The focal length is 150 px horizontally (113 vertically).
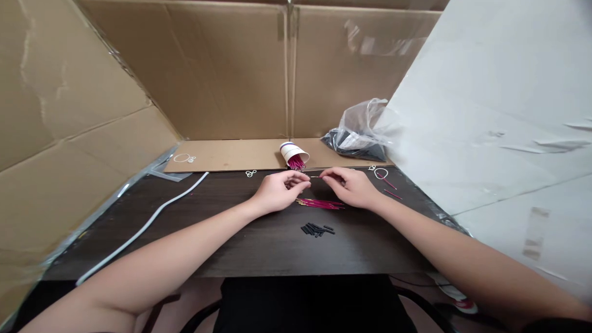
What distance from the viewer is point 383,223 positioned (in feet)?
1.126

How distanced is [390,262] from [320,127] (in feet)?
1.691

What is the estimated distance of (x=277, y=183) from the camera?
0.308 metres

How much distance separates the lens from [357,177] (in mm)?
322

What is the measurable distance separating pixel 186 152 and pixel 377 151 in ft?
2.030

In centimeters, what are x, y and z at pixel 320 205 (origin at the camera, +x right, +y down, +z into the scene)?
(5.8, 12.2, 36.9)

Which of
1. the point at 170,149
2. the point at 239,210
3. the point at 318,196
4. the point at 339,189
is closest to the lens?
the point at 239,210

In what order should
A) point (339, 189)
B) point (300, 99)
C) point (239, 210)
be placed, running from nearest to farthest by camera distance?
point (239, 210) → point (339, 189) → point (300, 99)

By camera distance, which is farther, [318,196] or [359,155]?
[359,155]

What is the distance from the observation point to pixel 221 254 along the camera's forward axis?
0.939ft

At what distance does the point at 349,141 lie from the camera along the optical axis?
0.440 m

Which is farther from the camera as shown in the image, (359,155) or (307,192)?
(359,155)

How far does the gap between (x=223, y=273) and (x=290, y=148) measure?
0.382 m

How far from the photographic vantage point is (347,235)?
0.318m

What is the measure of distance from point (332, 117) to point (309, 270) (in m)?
0.547

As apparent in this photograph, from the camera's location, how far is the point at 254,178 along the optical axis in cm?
44.3

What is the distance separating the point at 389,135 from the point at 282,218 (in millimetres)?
457

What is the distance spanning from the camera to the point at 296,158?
1.561 feet

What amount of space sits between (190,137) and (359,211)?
0.632 metres

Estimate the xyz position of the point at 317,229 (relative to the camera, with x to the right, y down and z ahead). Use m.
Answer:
(0.044, 0.174, 0.323)

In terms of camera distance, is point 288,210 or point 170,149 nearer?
point 288,210

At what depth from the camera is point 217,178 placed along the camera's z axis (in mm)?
437

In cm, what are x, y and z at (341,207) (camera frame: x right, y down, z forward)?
(10.9, 12.8, 37.0)
